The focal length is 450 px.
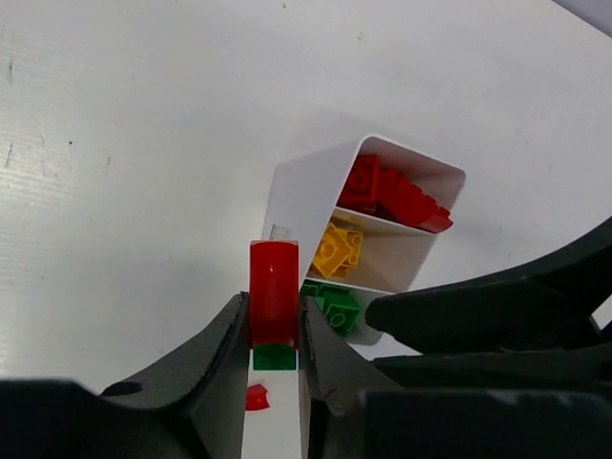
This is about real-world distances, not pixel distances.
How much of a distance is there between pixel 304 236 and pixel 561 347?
178 mm

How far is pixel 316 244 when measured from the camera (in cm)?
30.5

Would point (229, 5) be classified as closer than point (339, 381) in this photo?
No

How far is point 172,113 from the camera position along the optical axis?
1.173ft

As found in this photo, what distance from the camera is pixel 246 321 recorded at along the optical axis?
0.123 meters

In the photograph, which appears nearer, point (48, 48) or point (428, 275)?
point (48, 48)

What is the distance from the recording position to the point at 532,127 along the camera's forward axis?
22.20 inches

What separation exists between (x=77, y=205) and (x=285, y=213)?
0.157 m

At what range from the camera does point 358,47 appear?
1.445 ft

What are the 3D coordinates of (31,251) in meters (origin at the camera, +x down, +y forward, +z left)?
(0.016, 0.311, 0.196)

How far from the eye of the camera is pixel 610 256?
0.170 metres

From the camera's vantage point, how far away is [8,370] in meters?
0.305

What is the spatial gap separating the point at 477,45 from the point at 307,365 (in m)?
0.522

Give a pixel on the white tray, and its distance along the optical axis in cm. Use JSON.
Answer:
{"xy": [294, 206], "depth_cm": 34.9}

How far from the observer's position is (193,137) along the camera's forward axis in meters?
0.366

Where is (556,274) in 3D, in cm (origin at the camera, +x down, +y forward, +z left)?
(1.8, 17.6, -9.8)

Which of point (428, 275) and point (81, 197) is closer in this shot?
point (81, 197)

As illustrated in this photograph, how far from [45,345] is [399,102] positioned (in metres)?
0.387
